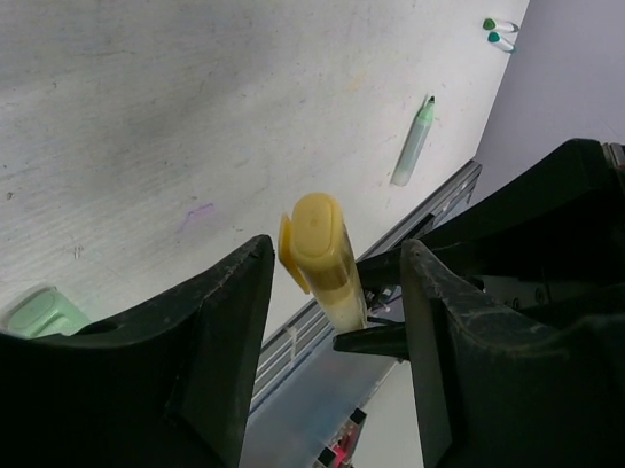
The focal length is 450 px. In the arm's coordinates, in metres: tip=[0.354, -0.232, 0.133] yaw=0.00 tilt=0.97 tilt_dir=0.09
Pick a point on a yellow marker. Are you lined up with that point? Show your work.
Yellow marker: pixel (315, 250)
Where the gripper would land if it went straight down: (119, 125)
Offset right in the image ≈ -0.015 m, after correcting for the viewing angle (in raw pixels, the point is right of the landing spot)
Offset up in the image ≈ 0.019 m, after correcting for the viewing angle (in raw pixels, the point is below the landing spot)
Image right, in the arm's axes = (cos(yaw), sin(yaw)) = (cos(0.00), sin(0.00)) = (1.000, 0.000)
Image up, in the arm's axes = (-sin(yaw), cos(yaw)) = (0.000, 1.000)
Move = offset right × image right + offset up × image up = -0.015 × (1.000, 0.000) + 0.019 × (0.000, 1.000) = (-0.015, 0.019) m
Goal = tip + move = (0.354, -0.232) + (-0.015, 0.019) = (0.339, -0.213) m
Distance to move = √((-0.015)² + 0.019²) = 0.024 m
Lined up (within 0.02 m)? 0.024 ≥ 0.02, so no
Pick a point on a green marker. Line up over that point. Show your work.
Green marker: pixel (424, 117)
Where the gripper would land if it went straight down: (119, 125)
Offset right in the image ≈ 0.289 m
Offset up in the image ≈ -0.167 m
Image right, in the arm's axes = (cos(yaw), sin(yaw)) = (cos(0.00), sin(0.00)) = (1.000, 0.000)
Image up, in the arm's axes = (-sin(yaw), cos(yaw)) = (0.000, 1.000)
Move = offset right × image right + offset up × image up = 0.289 × (1.000, 0.000) + (-0.167) × (0.000, 1.000) = (0.289, -0.167) m
Goal = tip + move = (0.354, -0.232) + (0.289, -0.167) = (0.643, -0.399) m
Distance to move = √(0.289² + (-0.167)²) = 0.334 m
Lined up to begin with (within 0.02 m)? 0.334 ≥ 0.02, so no
